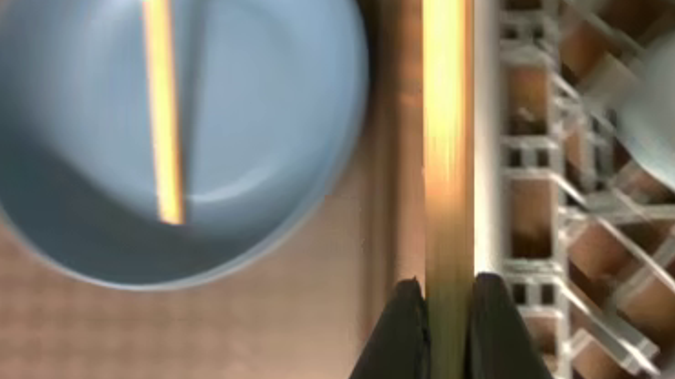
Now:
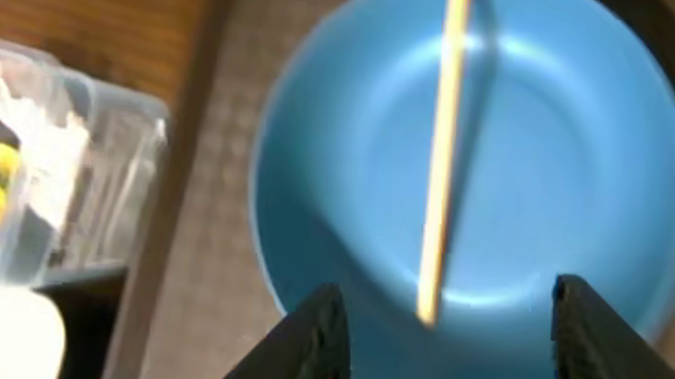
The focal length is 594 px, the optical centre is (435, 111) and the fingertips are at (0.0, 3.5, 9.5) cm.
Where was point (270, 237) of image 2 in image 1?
[7, 189]
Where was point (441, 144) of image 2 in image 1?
[159, 72]
